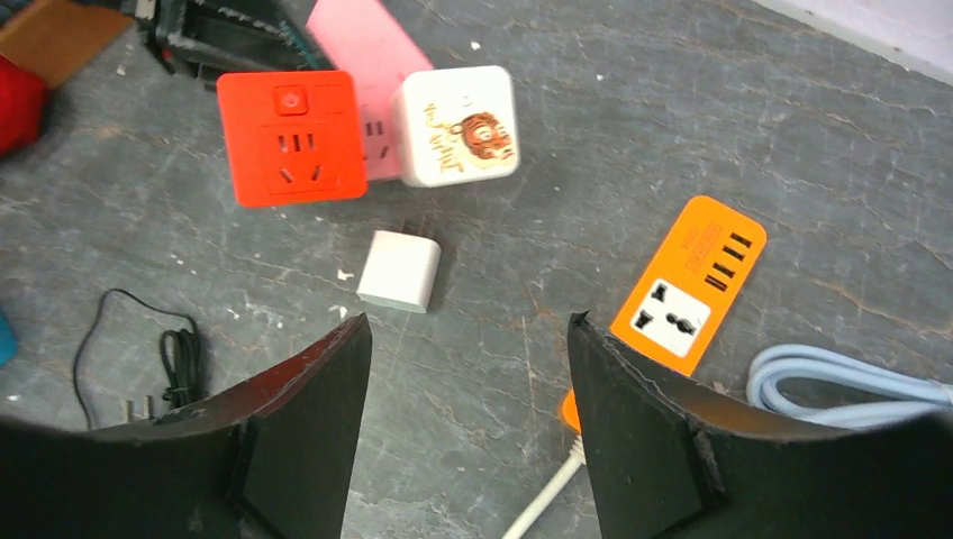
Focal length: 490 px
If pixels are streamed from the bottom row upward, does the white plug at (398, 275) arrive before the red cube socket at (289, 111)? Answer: yes
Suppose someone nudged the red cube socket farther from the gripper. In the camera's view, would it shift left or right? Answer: left
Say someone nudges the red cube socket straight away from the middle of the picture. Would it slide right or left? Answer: left
